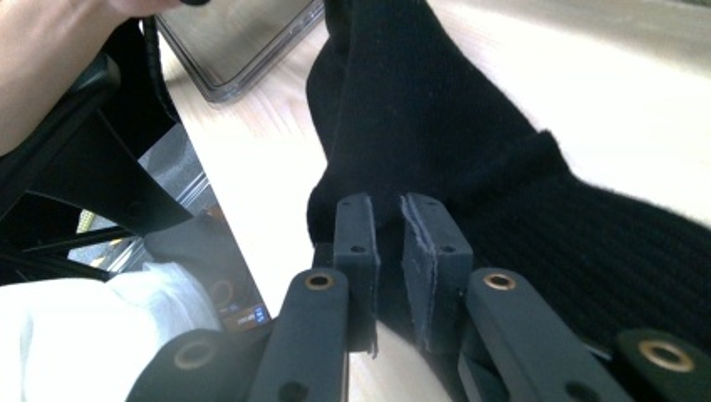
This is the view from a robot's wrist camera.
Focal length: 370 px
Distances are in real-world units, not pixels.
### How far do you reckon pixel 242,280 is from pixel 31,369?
0.133 meters

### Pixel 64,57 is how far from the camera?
0.298 meters

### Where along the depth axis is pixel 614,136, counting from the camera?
0.125 meters

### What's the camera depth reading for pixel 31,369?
0.222 meters

